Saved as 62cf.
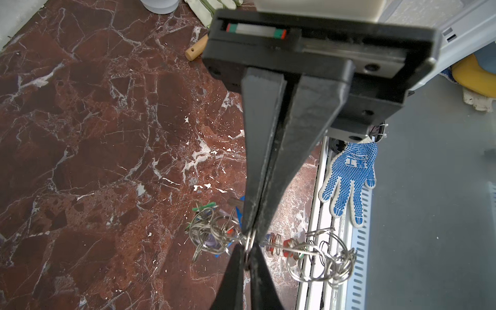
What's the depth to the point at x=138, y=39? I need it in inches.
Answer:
16.2
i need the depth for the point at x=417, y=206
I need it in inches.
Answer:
16.0
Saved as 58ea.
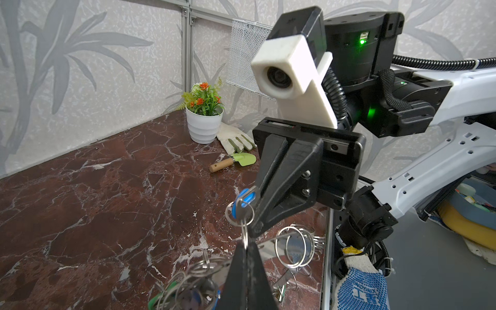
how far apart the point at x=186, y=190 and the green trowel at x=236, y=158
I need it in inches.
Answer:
7.7
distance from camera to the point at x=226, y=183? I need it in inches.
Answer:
20.4
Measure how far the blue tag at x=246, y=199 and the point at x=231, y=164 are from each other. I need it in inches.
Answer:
17.3
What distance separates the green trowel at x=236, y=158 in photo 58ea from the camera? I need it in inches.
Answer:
23.4
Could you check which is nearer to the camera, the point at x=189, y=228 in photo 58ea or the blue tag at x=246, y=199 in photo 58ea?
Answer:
blue tag at x=246, y=199 in photo 58ea
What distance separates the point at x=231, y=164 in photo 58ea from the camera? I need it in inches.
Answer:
22.4
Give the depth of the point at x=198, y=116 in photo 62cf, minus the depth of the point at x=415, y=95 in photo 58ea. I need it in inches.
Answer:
7.6
